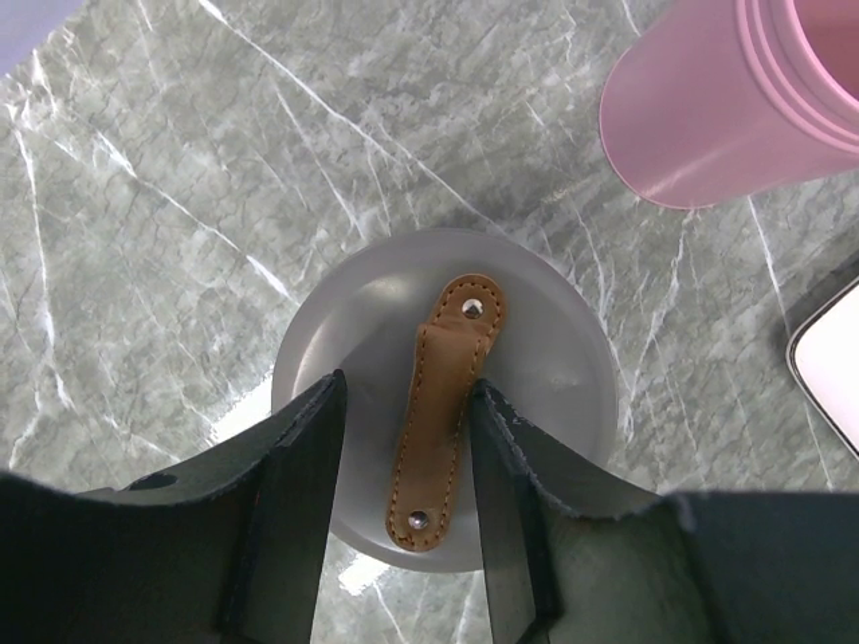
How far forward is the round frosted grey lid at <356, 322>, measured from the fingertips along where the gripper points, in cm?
1.2
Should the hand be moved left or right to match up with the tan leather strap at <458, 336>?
right
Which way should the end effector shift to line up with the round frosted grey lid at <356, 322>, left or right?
left
